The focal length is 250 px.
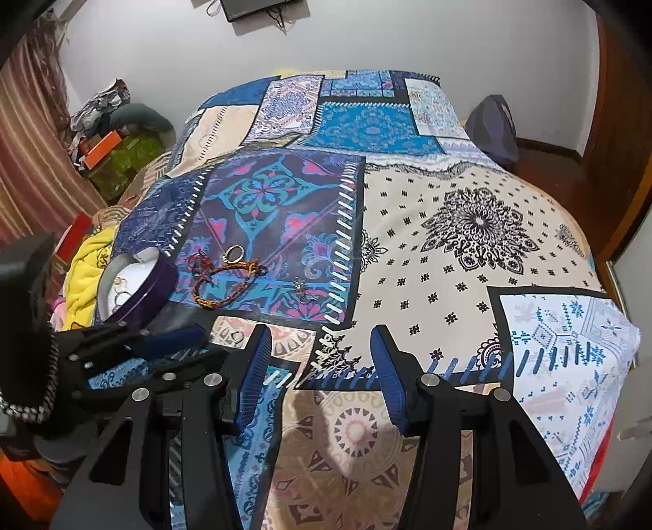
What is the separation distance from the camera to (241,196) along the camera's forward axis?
0.261 m

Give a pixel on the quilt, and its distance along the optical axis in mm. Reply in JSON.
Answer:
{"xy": [468, 252], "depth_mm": 149}

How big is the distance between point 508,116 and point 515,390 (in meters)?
1.498

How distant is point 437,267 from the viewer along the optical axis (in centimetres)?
15.0

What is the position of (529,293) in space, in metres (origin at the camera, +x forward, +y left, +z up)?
(0.112, -0.128, -0.014)

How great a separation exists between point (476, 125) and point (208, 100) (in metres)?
1.277

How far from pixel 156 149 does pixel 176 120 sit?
0.830 feet

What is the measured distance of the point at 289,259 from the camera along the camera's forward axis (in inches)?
8.93

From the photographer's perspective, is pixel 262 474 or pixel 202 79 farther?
pixel 202 79

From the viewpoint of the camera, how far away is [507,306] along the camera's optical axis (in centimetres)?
11.0

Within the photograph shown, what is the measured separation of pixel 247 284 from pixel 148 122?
67.23 inches

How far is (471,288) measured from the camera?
12.7 cm

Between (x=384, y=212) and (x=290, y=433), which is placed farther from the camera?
(x=384, y=212)

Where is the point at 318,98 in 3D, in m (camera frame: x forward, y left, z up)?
(0.535, -0.003, 0.438)

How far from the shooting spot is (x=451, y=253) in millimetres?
151

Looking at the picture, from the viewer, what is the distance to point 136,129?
3.705 feet

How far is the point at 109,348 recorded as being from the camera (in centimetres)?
11.9

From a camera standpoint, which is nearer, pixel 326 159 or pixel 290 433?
pixel 290 433
